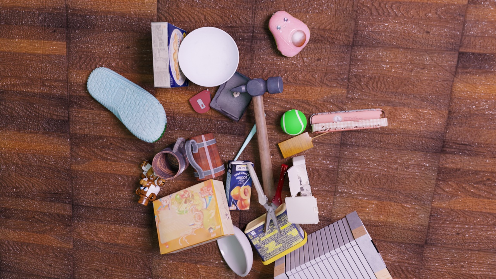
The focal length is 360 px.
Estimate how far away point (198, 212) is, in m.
0.896
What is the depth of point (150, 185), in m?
0.934
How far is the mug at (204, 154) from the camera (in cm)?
91.7
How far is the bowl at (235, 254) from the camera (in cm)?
95.9
